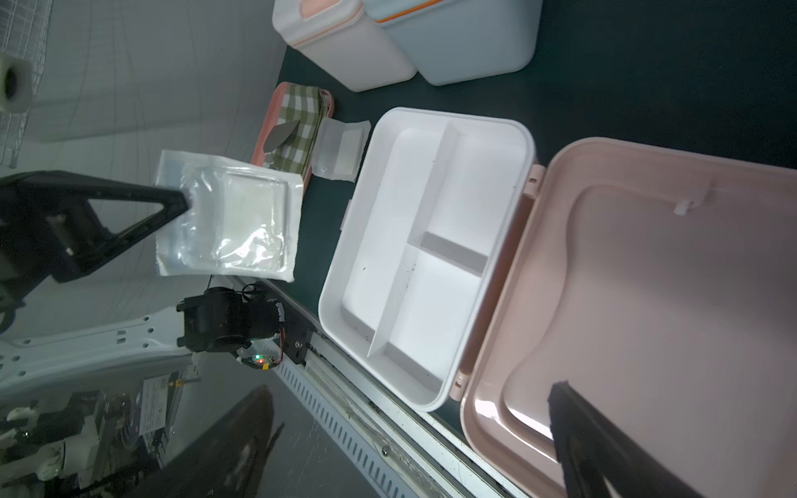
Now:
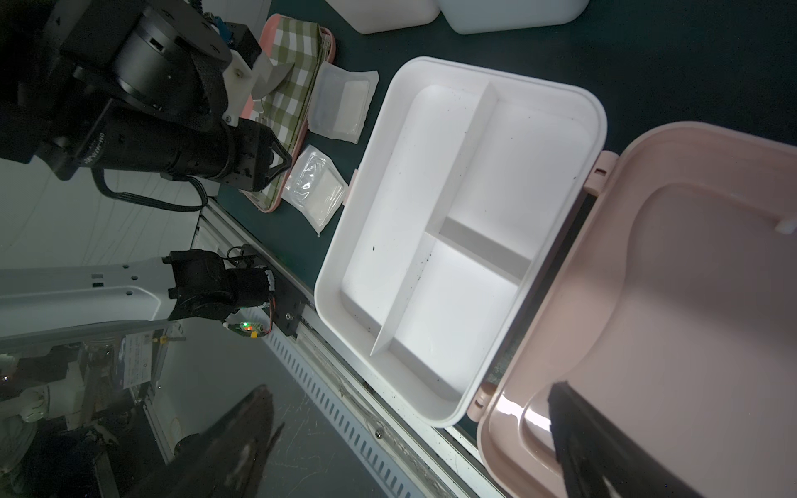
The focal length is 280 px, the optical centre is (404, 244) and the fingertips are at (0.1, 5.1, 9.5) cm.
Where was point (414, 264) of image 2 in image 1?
[400, 273]
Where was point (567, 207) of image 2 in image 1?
[511, 210]
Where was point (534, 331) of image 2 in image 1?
[500, 318]
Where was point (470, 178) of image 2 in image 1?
[441, 198]
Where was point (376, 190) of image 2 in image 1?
[368, 216]
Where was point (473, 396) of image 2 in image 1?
[453, 378]
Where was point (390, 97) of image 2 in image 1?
[374, 141]
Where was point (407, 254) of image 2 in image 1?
[394, 265]
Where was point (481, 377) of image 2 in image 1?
[458, 360]
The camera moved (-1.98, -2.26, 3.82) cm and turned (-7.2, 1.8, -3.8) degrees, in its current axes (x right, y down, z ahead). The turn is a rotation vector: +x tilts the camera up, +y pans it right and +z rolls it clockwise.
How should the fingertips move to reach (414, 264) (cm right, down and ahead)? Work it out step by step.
Match in image 1: (400, 273)
Lens distortion: small
Corrected for the turn = (400, 273) rotated by (7.2, -1.8, 3.8) degrees = (390, 237)
Parallax in y = 237 − 264 = -27 px
Pixels from centre = 237 − 244 = -7 px
Depth = (focal length × move down − pixels from centre × move ahead) / parallax = (280 × (-2.26) − (-7) × 3.82) / (-27) = (-632.8 − (-26.74)) / (-27) = -606.06 / (-27) = 22.4 cm
Right of the camera = (x − centre x) × depth / focal length = (414 − 404) × 22.4 / 280 = 0.8 cm
Down from the camera = (y − centre y) × depth / focal length = (264 − 244) × 22.4 / 280 = 1.6 cm
Offset = (right, down, depth) − fingertips = (0.8, 1.6, 22.4) − (0.1, 5.1, 9.5) = (0.7, -3.5, 12.9) cm
Between the fingers? no
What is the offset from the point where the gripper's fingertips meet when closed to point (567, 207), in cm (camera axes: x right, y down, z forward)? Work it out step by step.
Match in image 1: (511, 210)
Lens distortion: small
Corrected for the turn = (511, 210) rotated by (7.2, -1.8, 3.8) degrees = (506, 181)
Parallax in x = 506 − 567 = -61 px
Pixels from centre = 506 − 404 = 102 px
Depth = (focal length × move right − pixels from centre × move ahead) / parallax = (280 × (-1.98) − 102 × 3.82) / (-61) = (-554.4 − 389.64) / (-61) = -944.04 / (-61) = 15.5 cm
Right of the camera ≈ 9.0 cm
Down from the camera ≈ -1.9 cm
Offset = (right, down, depth) − fingertips = (9.0, -1.9, 15.5) − (0.1, 5.1, 9.5) = (8.9, -7.0, 6.0) cm
Between the fingers? no
